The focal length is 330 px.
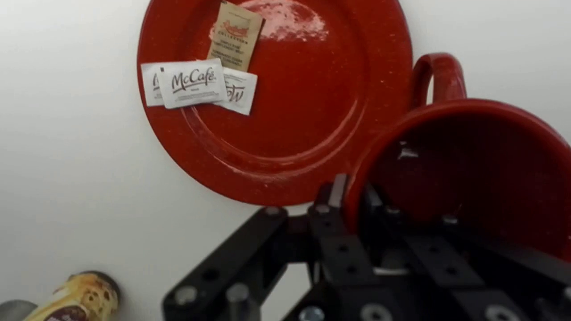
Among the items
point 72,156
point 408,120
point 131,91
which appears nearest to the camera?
point 408,120

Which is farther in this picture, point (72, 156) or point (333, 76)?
point (72, 156)

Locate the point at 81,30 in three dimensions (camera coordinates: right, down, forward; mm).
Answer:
(-209, -134, 337)

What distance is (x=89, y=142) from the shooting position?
1.247 feet

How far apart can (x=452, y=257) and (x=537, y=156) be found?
77 mm

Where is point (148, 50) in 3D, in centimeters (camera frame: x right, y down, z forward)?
(-13.4, -10.8, 32.2)

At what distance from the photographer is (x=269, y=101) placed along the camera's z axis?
13.17 inches

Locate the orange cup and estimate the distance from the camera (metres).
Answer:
(468, 165), 0.188 metres

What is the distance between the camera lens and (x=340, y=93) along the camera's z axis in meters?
0.320

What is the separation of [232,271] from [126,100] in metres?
0.322

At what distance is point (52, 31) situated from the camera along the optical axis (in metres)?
0.340

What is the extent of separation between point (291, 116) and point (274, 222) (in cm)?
22.8

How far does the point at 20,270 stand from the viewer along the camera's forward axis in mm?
466

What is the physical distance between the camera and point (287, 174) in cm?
35.1

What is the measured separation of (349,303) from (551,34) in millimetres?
334

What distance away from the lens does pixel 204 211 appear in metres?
0.392

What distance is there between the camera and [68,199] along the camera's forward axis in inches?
16.21

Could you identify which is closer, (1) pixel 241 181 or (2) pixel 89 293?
(1) pixel 241 181
